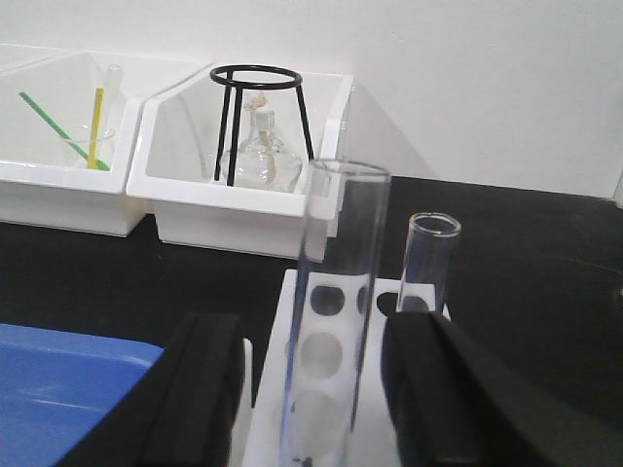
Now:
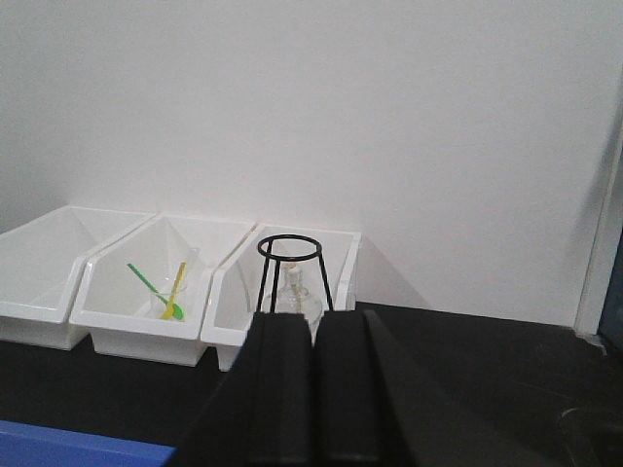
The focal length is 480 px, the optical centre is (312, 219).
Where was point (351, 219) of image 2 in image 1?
[340, 56]
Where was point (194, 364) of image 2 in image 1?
[124, 234]
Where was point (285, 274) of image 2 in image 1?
[251, 117]
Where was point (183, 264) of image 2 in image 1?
[100, 91]
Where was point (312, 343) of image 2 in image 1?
on the gripper
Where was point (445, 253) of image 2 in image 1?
[461, 104]
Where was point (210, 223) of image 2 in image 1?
[149, 60]
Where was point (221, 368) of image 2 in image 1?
[162, 237]
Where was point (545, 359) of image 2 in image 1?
[585, 231]
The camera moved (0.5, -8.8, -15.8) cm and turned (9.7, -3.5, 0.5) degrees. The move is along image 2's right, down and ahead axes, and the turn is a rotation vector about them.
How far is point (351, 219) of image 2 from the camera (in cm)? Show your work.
Same point in image 1: (340, 56)
Lens distortion: small
With the camera's turn undone = (340, 56) rotated by (-9.7, 3.5, -0.5) degrees = (367, 142)
Parallax in y = 142 - 219 = -77 px
Pixels from centre = 142 - 219 = -77 px
Depth = (focal length * move down - pixels from centre * move ahead) / parallax = (480 * (-8.8) - (-77) * (-15.8)) / (-77) = (-4224 - 1216.6) / (-77) = -5440.6 / (-77) = 70.7 cm
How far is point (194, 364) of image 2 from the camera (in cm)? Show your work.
Same point in image 1: (124, 234)
Lens distortion: small
With the camera's turn undone = (124, 234) rotated by (-9.7, 3.5, -0.5) degrees = (154, 317)
Parallax in y = 317 - 364 = -47 px
Pixels from centre = 317 - 219 = 98 px
Depth = (focal length * move down - pixels from centre * move ahead) / parallax = (480 * (-8.8) - 98 * (-15.8)) / (-47) = (-4224 - (-1548.4)) / (-47) = -2675.6 / (-47) = 56.9 cm
